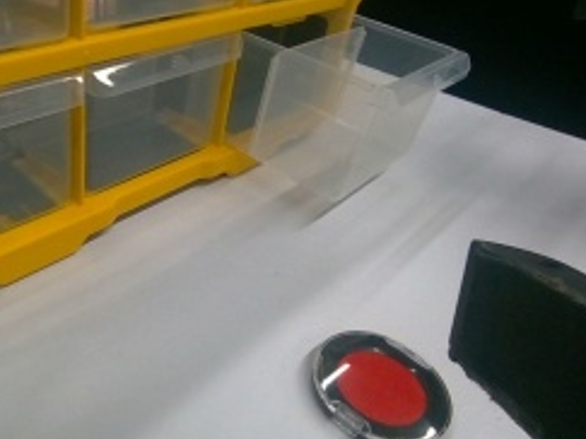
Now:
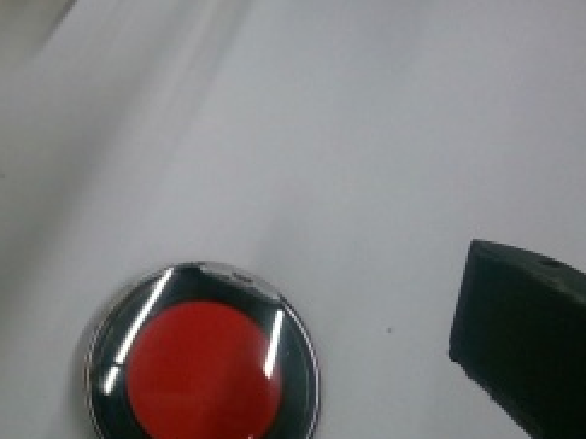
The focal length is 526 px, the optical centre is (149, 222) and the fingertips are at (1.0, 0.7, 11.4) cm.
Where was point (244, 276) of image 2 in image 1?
[409, 350]
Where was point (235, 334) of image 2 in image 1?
[400, 371]
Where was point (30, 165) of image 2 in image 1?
[291, 273]
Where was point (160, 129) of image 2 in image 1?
[368, 278]
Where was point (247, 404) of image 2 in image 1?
[404, 404]
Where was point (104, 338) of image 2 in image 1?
[328, 350]
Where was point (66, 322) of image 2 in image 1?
[302, 344]
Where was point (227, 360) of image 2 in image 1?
[394, 381]
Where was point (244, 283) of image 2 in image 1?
[408, 353]
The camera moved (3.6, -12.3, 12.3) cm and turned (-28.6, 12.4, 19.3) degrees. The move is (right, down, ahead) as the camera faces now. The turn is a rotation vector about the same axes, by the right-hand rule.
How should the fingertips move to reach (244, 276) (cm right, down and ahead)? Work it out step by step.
Same point in image 1: (409, 350)
Lens distortion: small
Without the rotation = (409, 350) rotated by (28.6, -12.4, -19.3) degrees = (269, 14)
Disparity in y = 14 - 276 = -262 px
Pixels from centre = 14 - 222 = -208 px
Depth = (focal length * move down - pixels from centre * move ahead) / disparity = (526 * (-12.3) - (-208) * 12.3) / (-262) = (-6469.8 - (-2558.4)) / (-262) = -3911.4 / (-262) = 14.9 cm
Right of the camera = (x - centre x) * depth / focal length = (244 - 149) * 14.9 / 526 = 2.7 cm
Down from the camera = (y - centre y) * depth / focal length = (276 - 222) * 14.9 / 526 = 1.5 cm
Offset = (right, down, depth) - fingertips = (2.7, 1.5, 14.9) - (1.0, 0.7, 11.4) = (1.7, 0.8, 3.5) cm
Between the fingers? no
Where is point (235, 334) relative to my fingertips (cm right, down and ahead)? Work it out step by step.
Same point in image 1: (400, 371)
Lens distortion: small
Without the rotation = (400, 371) rotated by (28.6, -12.4, -19.3) degrees = (264, 37)
Disparity in y = 37 - 334 = -297 px
Pixels from centre = 37 - 222 = -185 px
Depth = (focal length * move down - pixels from centre * move ahead) / disparity = (526 * (-12.3) - (-185) * 12.3) / (-297) = (-6469.8 - (-2275.5)) / (-297) = -4194.3 / (-297) = 14.1 cm
Right of the camera = (x - centre x) * depth / focal length = (235 - 149) * 14.1 / 526 = 2.3 cm
Down from the camera = (y - centre y) * depth / focal length = (334 - 222) * 14.1 / 526 = 3.0 cm
Offset = (right, down, depth) - fingertips = (2.3, 3.0, 14.1) - (1.0, 0.7, 11.4) = (1.3, 2.3, 2.7) cm
Between the fingers? no
